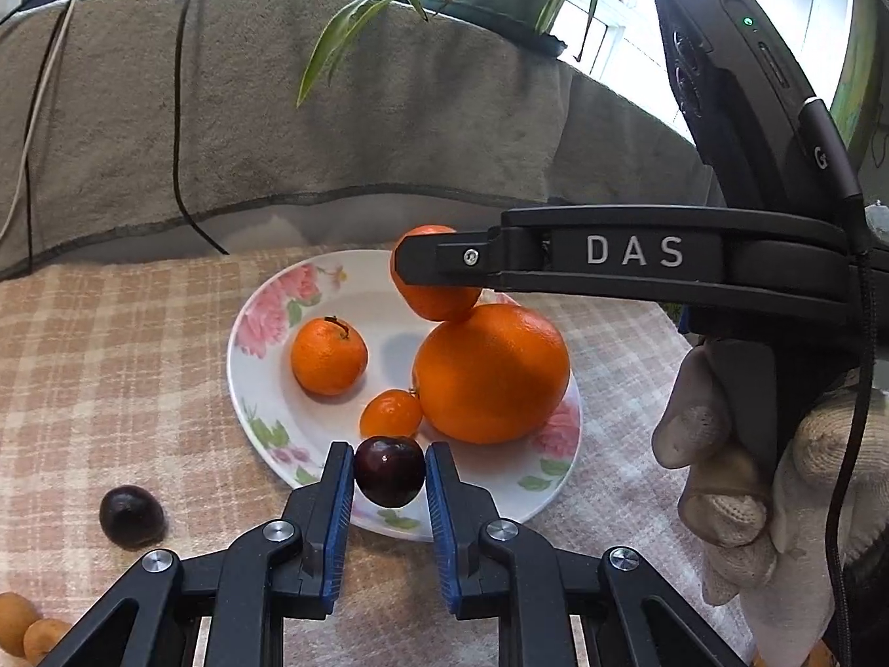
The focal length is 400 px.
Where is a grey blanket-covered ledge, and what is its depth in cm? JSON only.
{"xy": [439, 108], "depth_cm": 27.0}
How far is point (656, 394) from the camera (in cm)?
26.9
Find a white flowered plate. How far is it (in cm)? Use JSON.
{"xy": [293, 428], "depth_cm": 16.4}
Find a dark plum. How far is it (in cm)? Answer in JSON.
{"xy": [388, 466], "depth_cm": 11.3}
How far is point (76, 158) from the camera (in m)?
0.19
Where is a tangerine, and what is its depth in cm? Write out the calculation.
Pixel: (490, 374)
Edges: (470, 314), (516, 438)
Span in pixels = sqrt((516 - 470)^2 + (438 - 314)^2) = 132 px
Physical span: about 5.9 cm
Depth = focal length * physical span / span in pixels = 400 * 5.9 / 132 = 17.9 cm
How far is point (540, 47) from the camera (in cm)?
24.6
